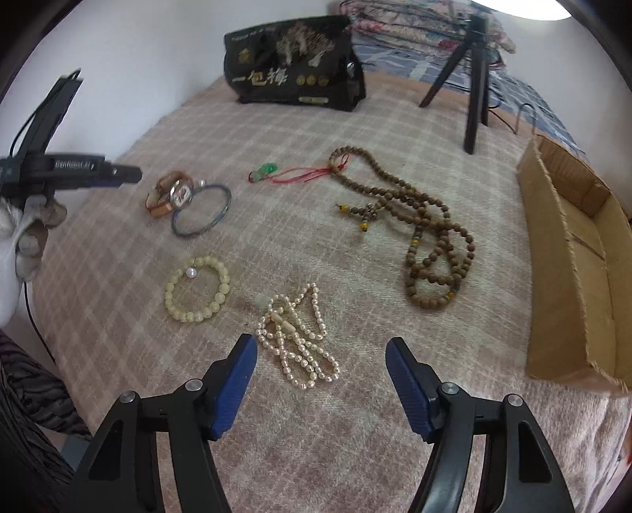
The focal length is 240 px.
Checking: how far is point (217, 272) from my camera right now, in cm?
It's about 18.0 centimeters away.
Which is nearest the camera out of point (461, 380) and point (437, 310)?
Closer: point (461, 380)
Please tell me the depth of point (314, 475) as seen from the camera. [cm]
Depth: 10.9 centimeters.
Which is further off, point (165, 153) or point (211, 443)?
Point (165, 153) is further away.
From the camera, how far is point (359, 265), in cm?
16.9 centimeters, roughly.
